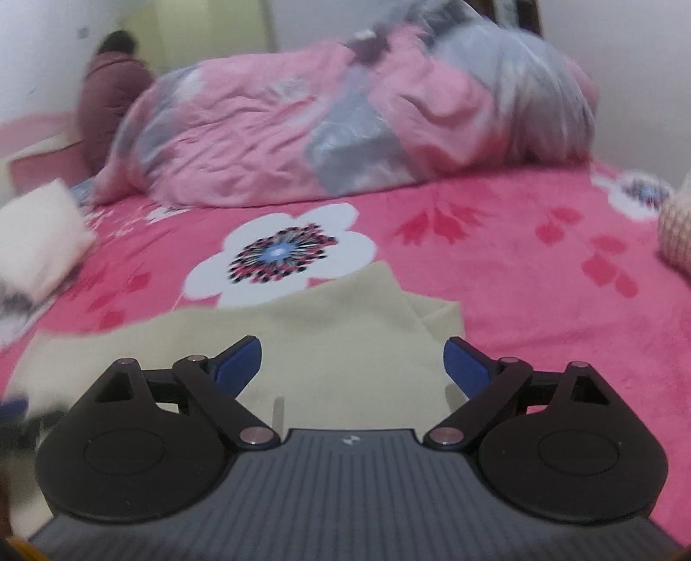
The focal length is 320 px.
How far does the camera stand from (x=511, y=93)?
1.381 feet

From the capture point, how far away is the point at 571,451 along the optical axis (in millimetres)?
43

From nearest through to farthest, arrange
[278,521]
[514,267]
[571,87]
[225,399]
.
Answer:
[278,521] < [225,399] < [514,267] < [571,87]

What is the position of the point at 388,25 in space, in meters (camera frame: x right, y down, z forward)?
(0.087, -0.559, 0.590)

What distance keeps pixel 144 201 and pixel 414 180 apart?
0.774 metres

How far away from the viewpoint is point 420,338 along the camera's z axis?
0.201m

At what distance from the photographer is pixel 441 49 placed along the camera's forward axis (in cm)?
55.1

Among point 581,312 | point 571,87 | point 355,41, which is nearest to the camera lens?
point 581,312

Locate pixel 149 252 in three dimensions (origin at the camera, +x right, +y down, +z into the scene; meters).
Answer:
(-0.347, -0.025, 0.479)

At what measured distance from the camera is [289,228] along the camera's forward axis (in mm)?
450

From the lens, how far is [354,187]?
0.492 metres

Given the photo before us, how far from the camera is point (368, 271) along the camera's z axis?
23.9 cm

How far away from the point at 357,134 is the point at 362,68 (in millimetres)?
313

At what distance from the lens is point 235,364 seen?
10.6 centimetres

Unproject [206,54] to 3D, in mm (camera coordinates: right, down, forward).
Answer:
(-950, -1400, 1629)

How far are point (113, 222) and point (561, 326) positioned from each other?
0.953m

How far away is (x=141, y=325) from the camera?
22.5 cm

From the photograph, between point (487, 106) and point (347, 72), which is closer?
point (487, 106)

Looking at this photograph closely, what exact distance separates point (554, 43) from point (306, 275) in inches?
76.53

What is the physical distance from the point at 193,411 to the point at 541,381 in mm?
96

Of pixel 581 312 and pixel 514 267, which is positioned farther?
pixel 514 267

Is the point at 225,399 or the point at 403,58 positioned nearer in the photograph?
the point at 225,399
